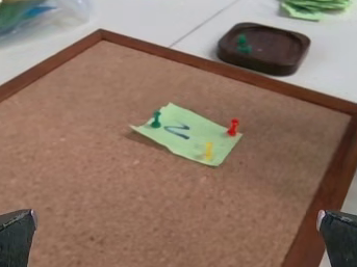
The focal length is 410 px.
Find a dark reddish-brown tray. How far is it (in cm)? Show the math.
Pixel: (263, 46)
Endpoints: (221, 38), (303, 58)
Apparent size = √((303 − 221)² + (58 − 38)²) = 84 px
Real size ≈ 8.9 cm
Depth = focal length × real size / apparent size = 410 × 8.9 / 84 = 43.4 cm
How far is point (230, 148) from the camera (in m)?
0.308
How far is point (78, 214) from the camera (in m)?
0.257
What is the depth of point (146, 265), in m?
0.233
